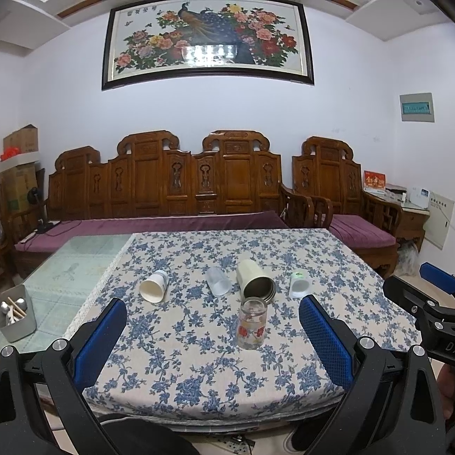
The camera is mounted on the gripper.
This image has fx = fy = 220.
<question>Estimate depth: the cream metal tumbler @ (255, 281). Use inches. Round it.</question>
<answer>~21 inches.</answer>
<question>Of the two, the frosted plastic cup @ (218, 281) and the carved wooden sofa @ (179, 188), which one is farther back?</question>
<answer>The carved wooden sofa.</answer>
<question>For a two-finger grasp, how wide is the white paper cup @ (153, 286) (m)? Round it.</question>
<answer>~0.07 meters.</answer>
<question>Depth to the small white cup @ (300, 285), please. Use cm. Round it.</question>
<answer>~55 centimeters.</answer>
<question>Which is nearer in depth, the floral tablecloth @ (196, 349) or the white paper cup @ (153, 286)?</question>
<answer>The floral tablecloth.</answer>
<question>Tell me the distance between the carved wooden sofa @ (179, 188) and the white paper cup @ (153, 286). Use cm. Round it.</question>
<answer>~119 centimeters.</answer>
